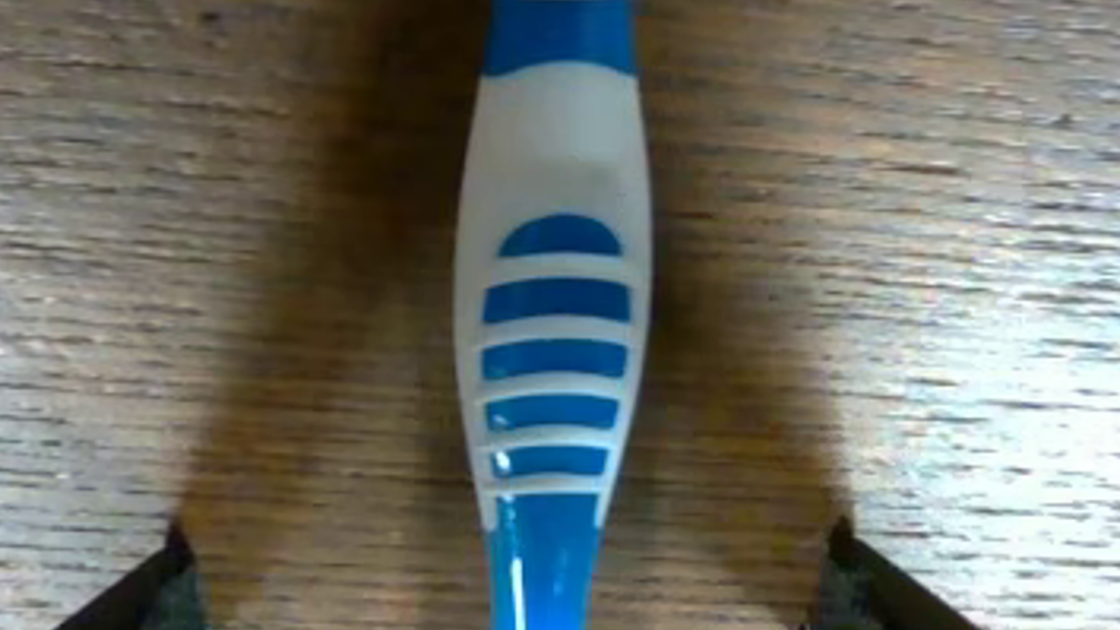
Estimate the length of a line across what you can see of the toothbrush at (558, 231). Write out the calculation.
True size ~ 1.2 cm
Opposite edges: (460, 231), (650, 231)
Size in pixels = 650 - 460 = 190 px
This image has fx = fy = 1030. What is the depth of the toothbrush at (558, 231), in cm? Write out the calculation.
Depth = focal length * true size / size in pixels = 1030 * 1.2 / 190 = 6.5 cm
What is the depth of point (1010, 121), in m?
0.075
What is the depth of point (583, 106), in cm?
6.1
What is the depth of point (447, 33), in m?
0.071
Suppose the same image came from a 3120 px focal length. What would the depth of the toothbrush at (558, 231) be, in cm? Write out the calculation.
Depth = focal length * true size / size in pixels = 3120 * 1.2 / 190 = 19.7 cm
